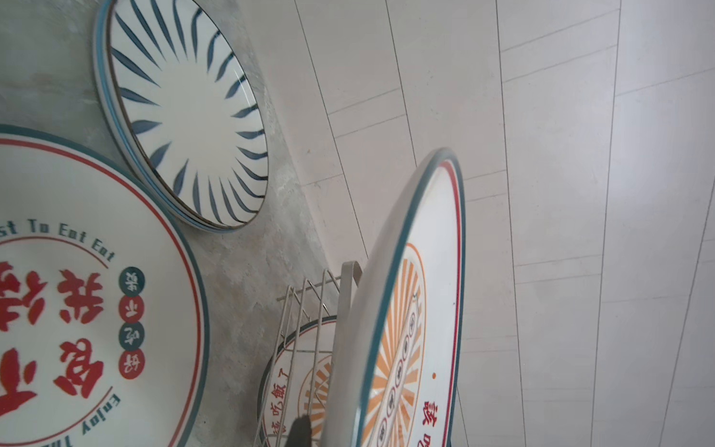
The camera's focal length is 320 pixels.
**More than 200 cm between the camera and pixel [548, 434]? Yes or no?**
no

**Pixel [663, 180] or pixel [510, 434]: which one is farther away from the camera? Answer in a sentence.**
When pixel [663, 180] and pixel [510, 434] are compared by camera distance, the farther is pixel [510, 434].

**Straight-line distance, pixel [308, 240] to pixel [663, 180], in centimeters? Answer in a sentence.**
The distance separating pixel [308, 240] and pixel [663, 180] is roughly 53.3 cm.

